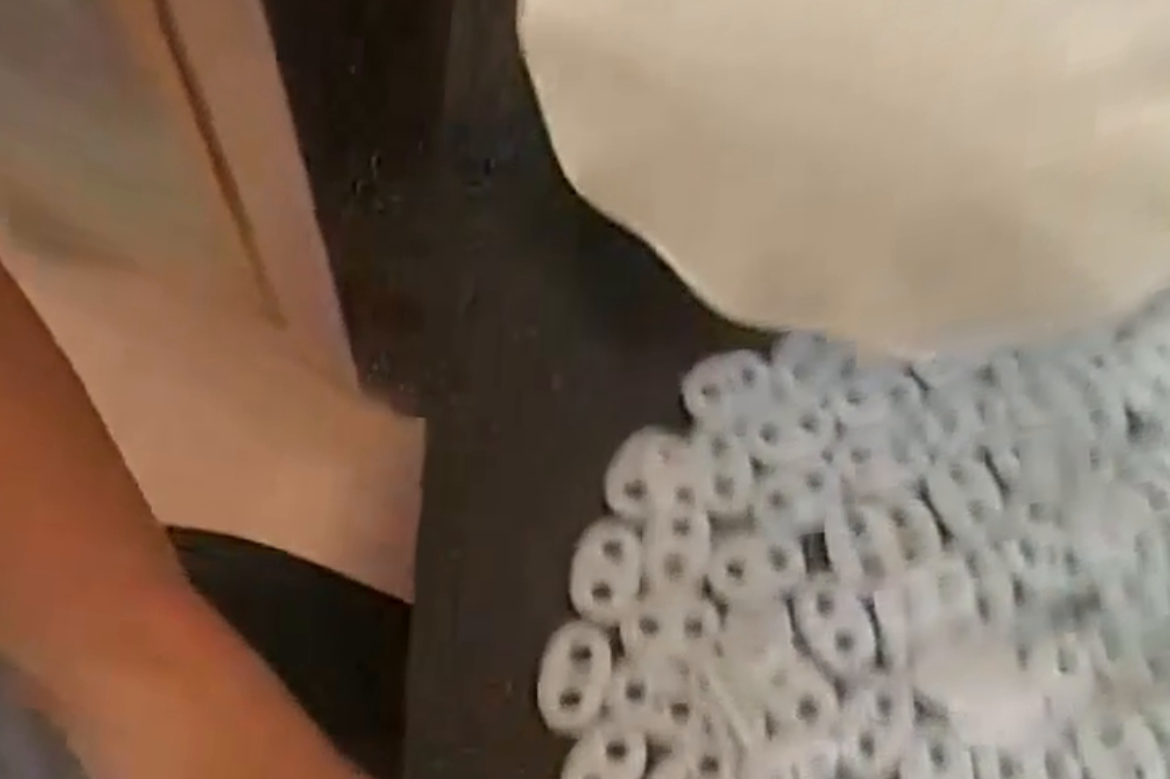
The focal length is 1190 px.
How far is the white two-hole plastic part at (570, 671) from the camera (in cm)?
25.8
